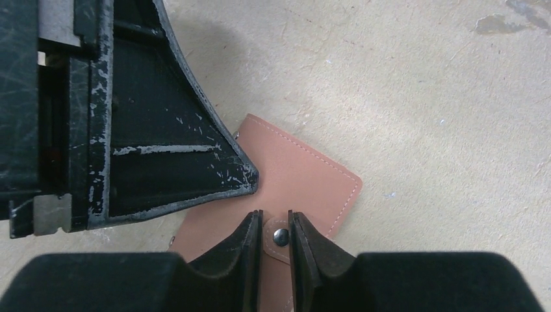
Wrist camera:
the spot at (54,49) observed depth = 7.0 cm.
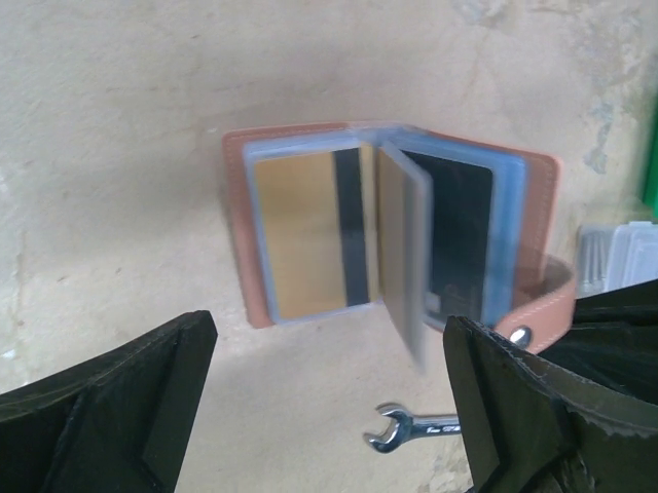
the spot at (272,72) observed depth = 22.1 cm.
